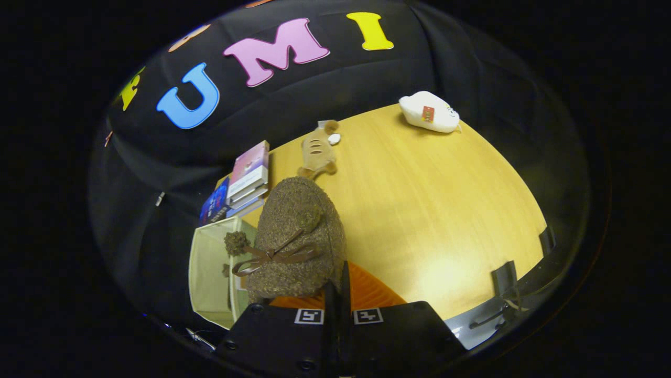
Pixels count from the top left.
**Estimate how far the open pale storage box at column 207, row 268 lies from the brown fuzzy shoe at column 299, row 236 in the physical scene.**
Between the brown fuzzy shoe at column 299, row 236 and the open pale storage box at column 207, row 268, the distance is 39.8 centimeters.

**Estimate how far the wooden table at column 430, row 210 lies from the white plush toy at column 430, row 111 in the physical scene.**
Between the white plush toy at column 430, row 111 and the wooden table at column 430, row 210, the distance is 28.7 centimeters.

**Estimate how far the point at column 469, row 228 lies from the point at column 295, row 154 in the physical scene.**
Between the point at column 295, row 154 and the point at column 469, row 228, the distance is 61.9 centimeters.

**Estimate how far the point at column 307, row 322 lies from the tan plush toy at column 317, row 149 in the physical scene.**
Between the tan plush toy at column 317, row 149 and the point at column 307, row 322, the distance is 48.7 centimeters.

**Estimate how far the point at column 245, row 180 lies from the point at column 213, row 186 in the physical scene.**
Between the point at column 213, row 186 and the point at column 245, row 180, the distance is 62.8 centimeters.

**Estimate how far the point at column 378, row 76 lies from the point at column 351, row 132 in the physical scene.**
Between the point at column 351, row 132 and the point at column 378, row 76, the distance is 35.8 centimeters.

